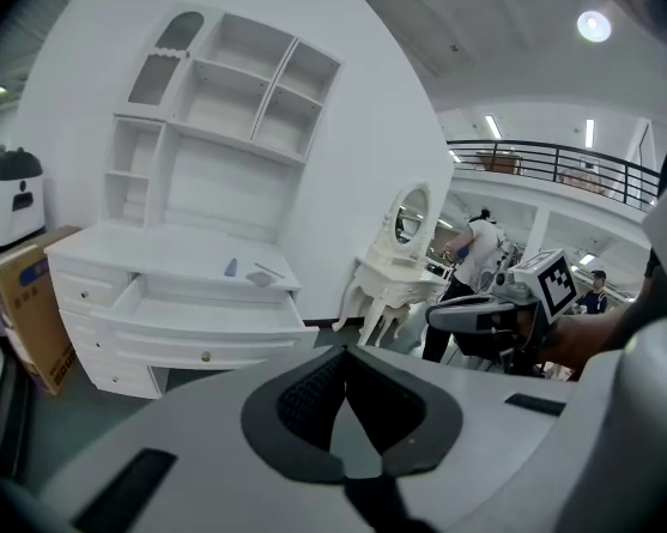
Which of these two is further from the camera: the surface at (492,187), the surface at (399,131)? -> the surface at (492,187)
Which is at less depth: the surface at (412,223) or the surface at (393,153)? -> the surface at (393,153)
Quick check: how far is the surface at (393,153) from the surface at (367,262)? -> 3.1 feet
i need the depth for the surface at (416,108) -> 3.9 feet
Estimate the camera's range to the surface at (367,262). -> 4.8 feet
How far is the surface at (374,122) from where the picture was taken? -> 3.7 feet
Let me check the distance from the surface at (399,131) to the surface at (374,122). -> 0.9 feet
